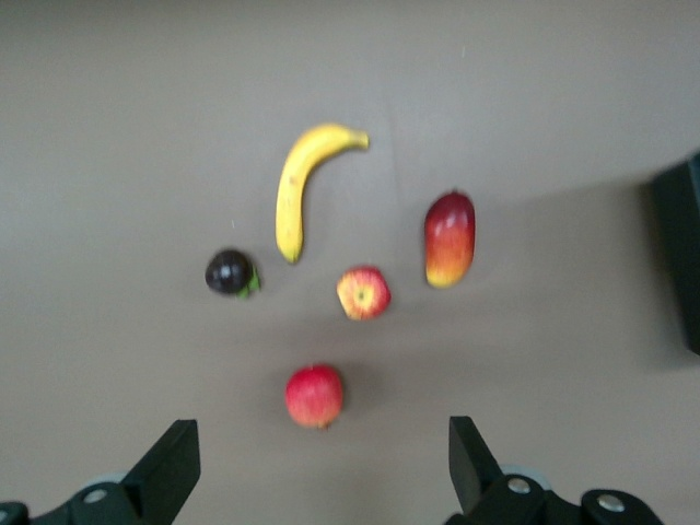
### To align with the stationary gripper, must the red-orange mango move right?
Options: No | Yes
No

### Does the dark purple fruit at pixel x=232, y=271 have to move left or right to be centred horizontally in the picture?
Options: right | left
right

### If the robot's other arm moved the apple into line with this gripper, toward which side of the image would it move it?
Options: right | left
left

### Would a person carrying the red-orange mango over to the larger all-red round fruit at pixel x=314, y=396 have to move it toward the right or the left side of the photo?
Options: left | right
left

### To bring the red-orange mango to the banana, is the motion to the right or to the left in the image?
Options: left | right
left

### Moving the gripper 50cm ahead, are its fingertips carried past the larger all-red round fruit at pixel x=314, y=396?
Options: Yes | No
Yes

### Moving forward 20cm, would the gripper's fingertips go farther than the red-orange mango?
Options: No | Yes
No

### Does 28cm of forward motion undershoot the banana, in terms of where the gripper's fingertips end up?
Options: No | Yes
Yes

